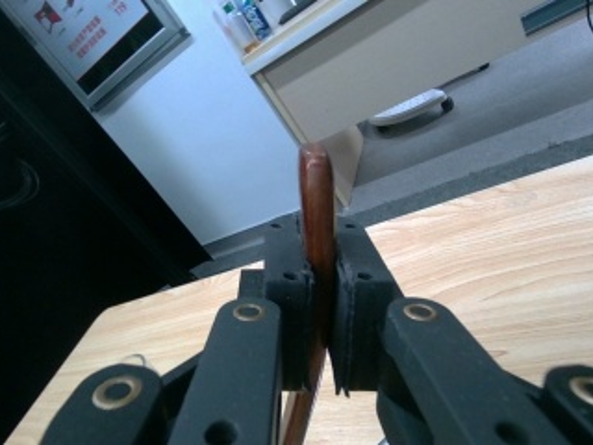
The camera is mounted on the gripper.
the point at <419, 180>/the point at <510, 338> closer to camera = the point at <510, 338>
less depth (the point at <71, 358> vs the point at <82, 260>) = the point at <71, 358>
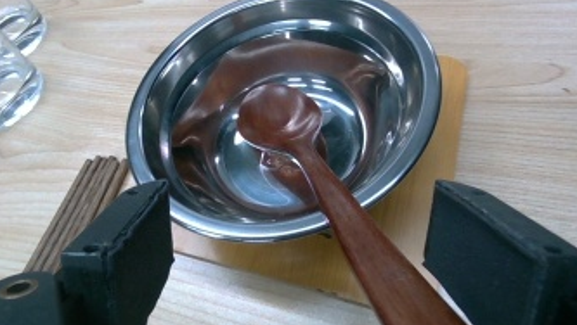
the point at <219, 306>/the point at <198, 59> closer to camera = the point at <219, 306>
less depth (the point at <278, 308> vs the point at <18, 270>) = the point at <278, 308>
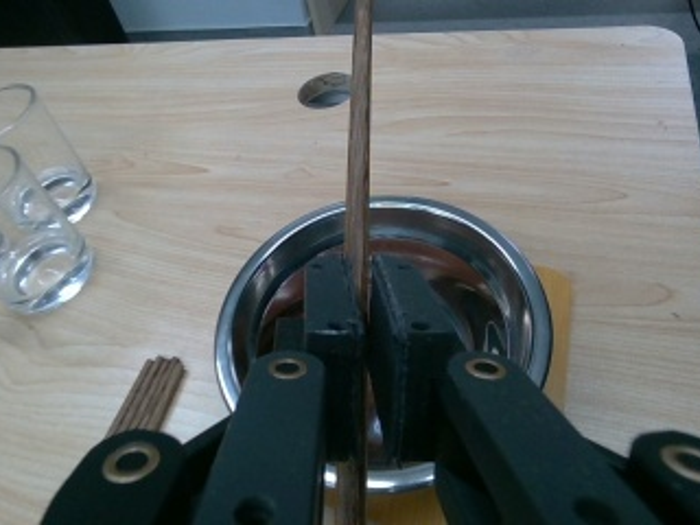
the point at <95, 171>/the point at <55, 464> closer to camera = the point at <55, 464>
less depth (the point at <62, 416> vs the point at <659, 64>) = the point at <62, 416>
